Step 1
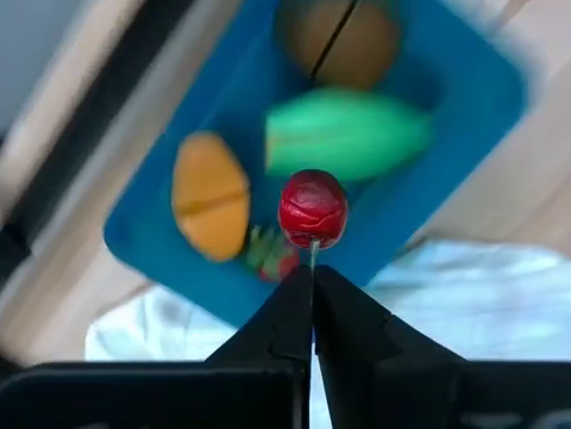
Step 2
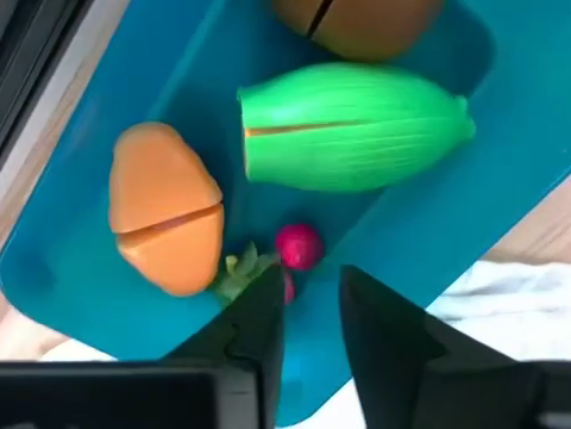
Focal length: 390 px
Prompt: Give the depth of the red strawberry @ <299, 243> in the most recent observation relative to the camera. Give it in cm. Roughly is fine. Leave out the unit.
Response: 18

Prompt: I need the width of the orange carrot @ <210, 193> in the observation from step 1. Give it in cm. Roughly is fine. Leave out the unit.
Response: 4

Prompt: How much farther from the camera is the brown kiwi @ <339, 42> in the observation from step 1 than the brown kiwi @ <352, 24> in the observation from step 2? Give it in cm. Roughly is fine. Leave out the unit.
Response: 6

